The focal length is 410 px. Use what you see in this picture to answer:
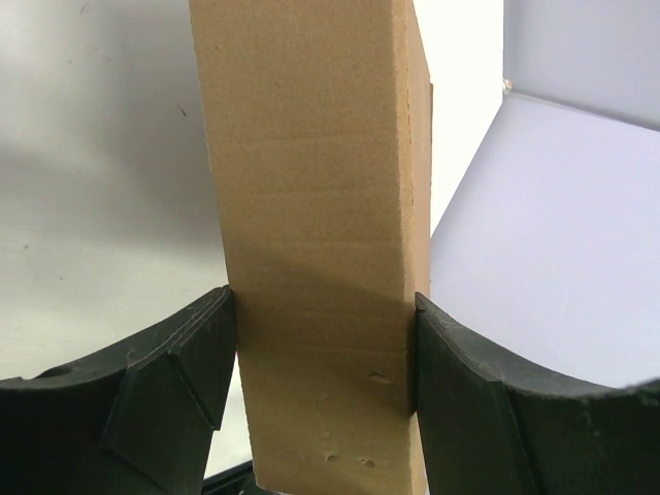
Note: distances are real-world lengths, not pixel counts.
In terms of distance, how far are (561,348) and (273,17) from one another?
2.384 ft

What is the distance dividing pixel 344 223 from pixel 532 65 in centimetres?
76.1

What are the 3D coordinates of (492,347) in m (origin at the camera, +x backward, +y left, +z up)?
(-0.091, -0.036, -0.022)

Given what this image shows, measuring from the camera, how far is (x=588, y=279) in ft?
2.242

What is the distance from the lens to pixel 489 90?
672mm

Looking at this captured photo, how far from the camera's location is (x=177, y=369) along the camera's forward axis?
0.092 m

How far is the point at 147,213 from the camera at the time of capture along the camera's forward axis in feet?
0.763

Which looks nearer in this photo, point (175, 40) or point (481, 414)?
point (481, 414)

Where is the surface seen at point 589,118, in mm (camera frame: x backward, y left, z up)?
(-751, -480, 251)

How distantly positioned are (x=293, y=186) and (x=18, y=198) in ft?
0.451

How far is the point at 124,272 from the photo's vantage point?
0.775ft

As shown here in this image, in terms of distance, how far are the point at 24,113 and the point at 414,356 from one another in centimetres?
18.1

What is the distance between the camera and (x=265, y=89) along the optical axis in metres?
0.116

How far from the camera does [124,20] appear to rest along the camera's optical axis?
0.587ft

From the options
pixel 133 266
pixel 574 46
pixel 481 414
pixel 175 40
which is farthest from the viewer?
pixel 574 46

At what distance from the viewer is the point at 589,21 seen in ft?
1.866

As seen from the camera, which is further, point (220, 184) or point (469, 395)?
point (220, 184)

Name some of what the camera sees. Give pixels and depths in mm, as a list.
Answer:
- cardboard [320, 257]: 125 mm
